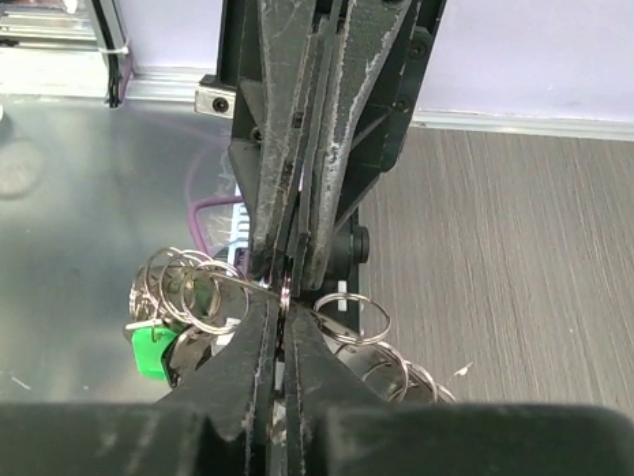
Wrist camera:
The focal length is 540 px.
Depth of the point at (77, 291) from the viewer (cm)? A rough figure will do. ~53 centimeters
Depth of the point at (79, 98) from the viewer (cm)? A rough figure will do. ~68 centimeters
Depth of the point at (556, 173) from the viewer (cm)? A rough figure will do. ~67 centimeters
